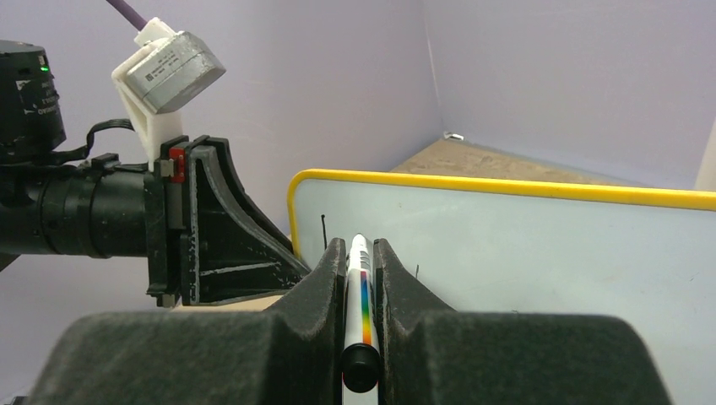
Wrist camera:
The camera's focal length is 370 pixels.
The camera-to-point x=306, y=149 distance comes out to 68.2cm.
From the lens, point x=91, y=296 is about 56.4cm away.
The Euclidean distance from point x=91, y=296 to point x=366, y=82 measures 59.1cm.
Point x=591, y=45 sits 51.8cm from the camera.
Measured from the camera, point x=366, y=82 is 70.8cm away.
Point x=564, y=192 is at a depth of 15.5cm.
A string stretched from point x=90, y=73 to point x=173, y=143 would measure 38.5cm.
